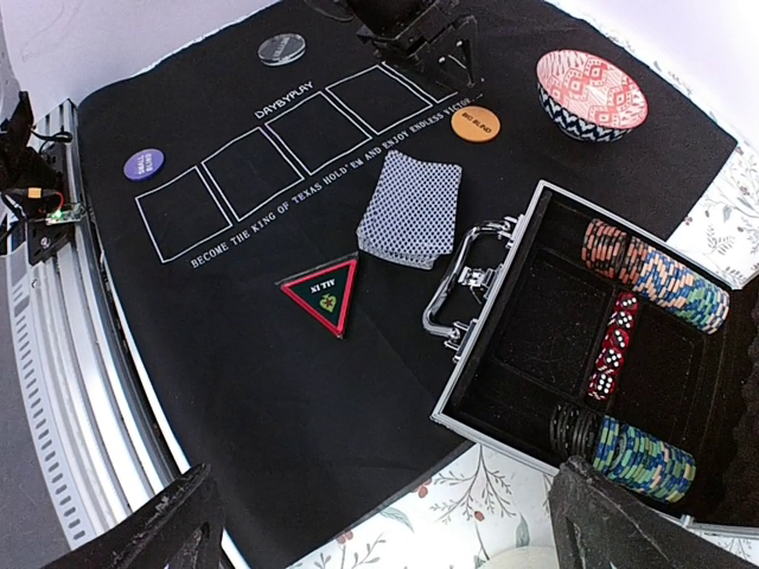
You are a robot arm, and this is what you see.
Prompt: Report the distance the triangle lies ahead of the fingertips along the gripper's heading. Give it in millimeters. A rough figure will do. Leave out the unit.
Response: 212

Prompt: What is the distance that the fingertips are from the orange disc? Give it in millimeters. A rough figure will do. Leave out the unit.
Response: 360

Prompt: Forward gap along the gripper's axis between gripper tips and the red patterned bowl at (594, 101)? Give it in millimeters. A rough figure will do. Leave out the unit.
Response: 348

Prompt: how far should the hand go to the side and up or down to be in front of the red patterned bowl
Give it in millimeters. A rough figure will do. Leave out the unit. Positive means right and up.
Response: +229, +109

